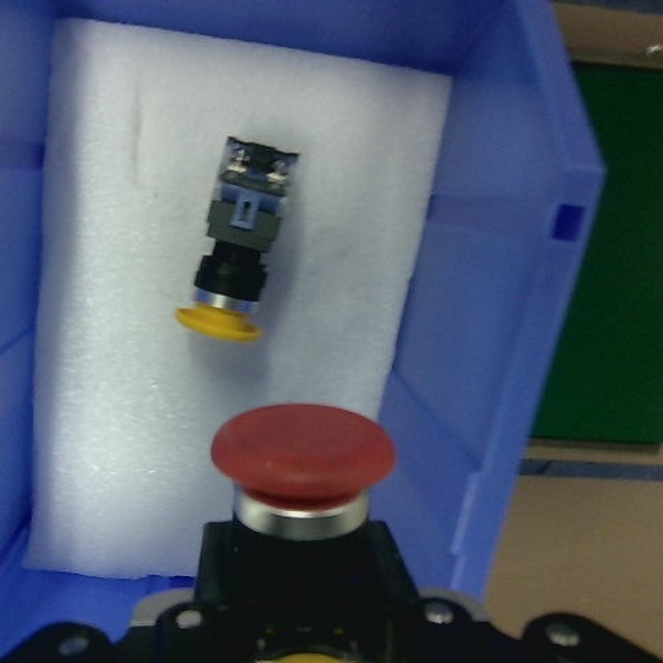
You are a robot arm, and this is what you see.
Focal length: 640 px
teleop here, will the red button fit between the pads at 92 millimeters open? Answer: yes
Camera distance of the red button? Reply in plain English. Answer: Its depth is about 125 millimeters.
